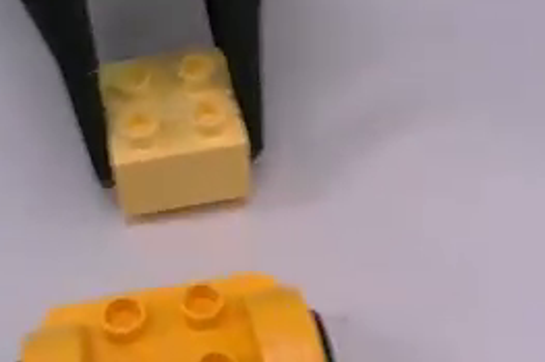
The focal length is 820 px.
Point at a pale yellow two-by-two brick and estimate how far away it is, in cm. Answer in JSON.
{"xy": [183, 178], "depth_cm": 19.7}
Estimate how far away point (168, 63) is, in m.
0.208
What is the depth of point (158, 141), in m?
0.193
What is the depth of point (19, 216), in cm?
21.0
